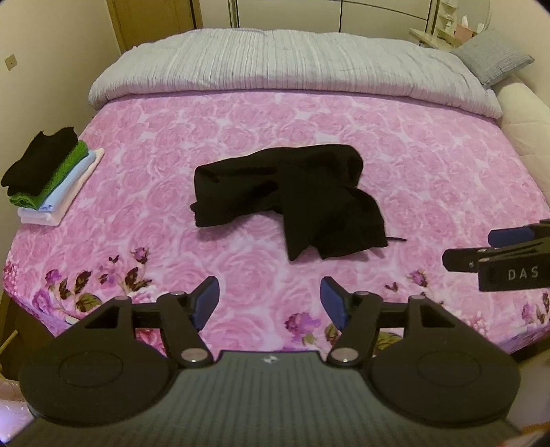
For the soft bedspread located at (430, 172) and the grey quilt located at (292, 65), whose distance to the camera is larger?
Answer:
The grey quilt.
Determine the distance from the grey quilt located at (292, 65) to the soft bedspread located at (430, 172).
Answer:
About 0.649 m.
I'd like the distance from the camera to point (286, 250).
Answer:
About 0.529 m.
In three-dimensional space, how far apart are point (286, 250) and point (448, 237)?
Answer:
About 0.406 m.
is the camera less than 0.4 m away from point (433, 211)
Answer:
No.
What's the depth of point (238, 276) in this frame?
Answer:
About 0.503 m.
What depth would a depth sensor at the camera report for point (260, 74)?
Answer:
About 0.884 m.
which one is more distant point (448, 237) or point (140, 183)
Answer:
Point (140, 183).
